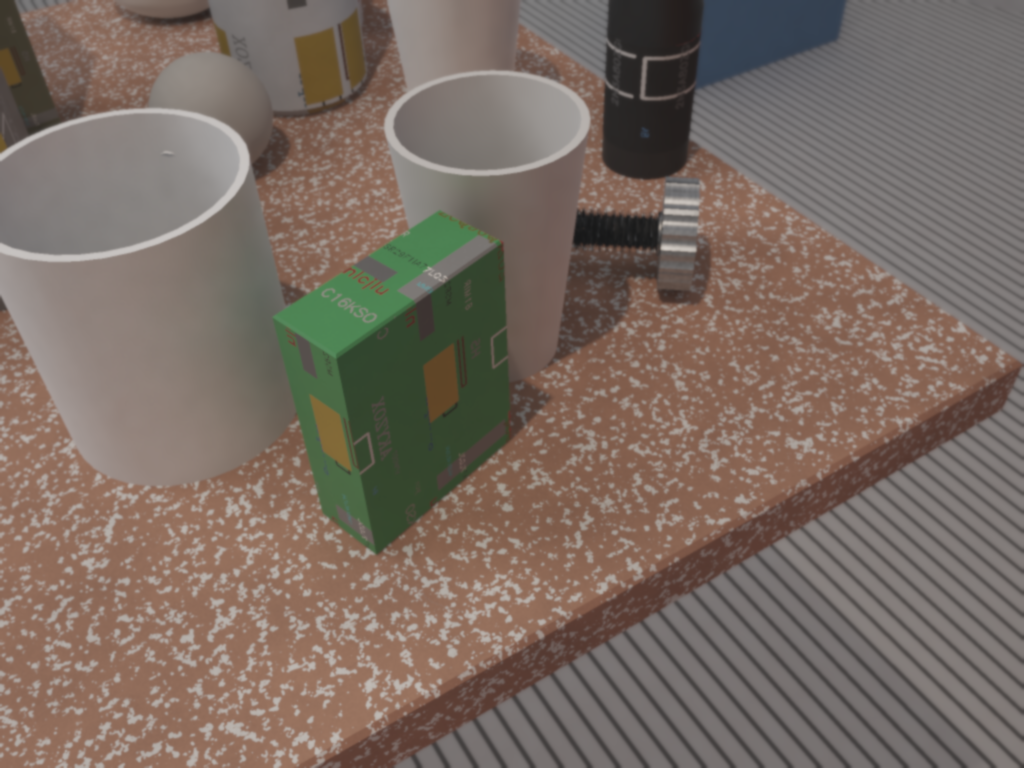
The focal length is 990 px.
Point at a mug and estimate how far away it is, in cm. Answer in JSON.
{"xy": [152, 313], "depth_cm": 30.8}
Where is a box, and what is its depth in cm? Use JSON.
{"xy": [401, 375], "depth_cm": 29.9}
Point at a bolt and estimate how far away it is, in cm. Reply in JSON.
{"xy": [651, 232], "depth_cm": 41.5}
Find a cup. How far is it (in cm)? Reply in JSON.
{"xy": [502, 199], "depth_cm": 32.3}
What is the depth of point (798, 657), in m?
1.239
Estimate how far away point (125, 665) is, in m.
0.309
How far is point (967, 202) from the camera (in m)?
1.933
